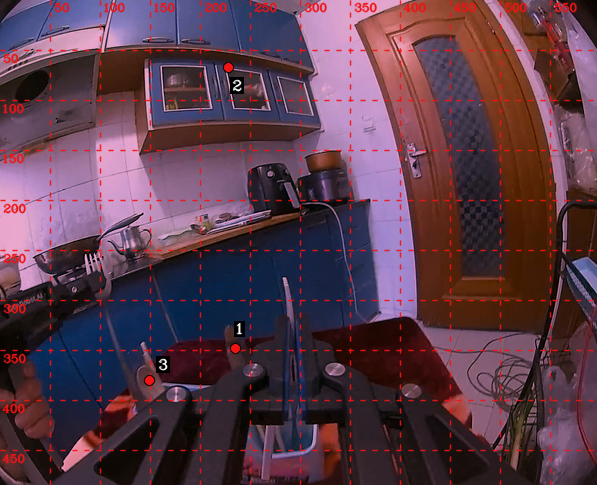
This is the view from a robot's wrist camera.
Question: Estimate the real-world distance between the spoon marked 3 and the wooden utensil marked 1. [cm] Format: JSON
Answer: {"answer_cm": 12.7}

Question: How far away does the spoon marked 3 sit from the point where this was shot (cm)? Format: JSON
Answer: {"answer_cm": 21.3}

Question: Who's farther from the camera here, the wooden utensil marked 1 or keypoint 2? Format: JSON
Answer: {"answer": "keypoint 2"}

